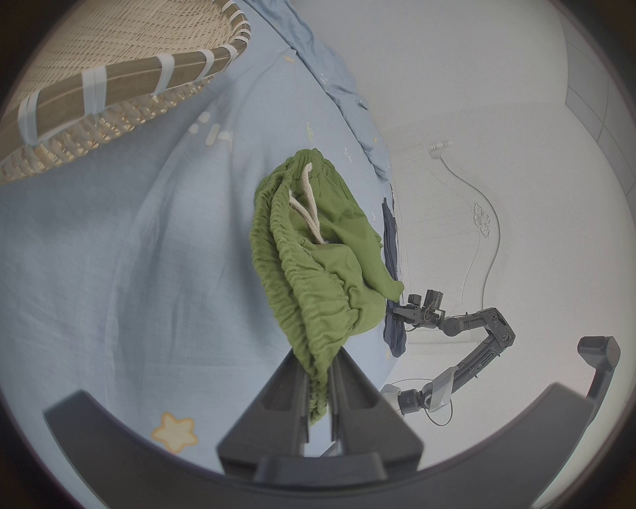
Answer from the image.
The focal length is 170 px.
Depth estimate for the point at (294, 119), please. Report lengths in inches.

Roughly 9.7 inches

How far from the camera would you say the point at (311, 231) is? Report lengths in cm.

Roughly 18.1 centimeters

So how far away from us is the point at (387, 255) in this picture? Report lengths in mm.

Roughly 663 millimeters

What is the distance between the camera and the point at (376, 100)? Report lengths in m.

Roughly 1.184 meters

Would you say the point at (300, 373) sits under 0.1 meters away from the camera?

Yes

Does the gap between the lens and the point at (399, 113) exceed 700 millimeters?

Yes

